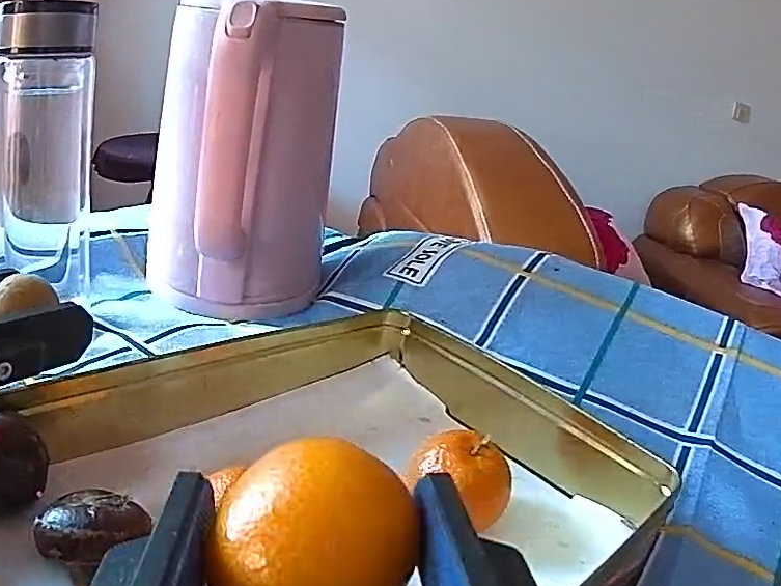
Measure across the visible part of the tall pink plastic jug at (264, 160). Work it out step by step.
True span ≈ 12.4 cm
Endpoints: (158, 149), (329, 167)
Span in pixels = √((329 - 158)² + (167 - 149)²) = 172 px
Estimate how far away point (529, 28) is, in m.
2.22
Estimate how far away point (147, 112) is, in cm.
242.7
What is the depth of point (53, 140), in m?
0.35
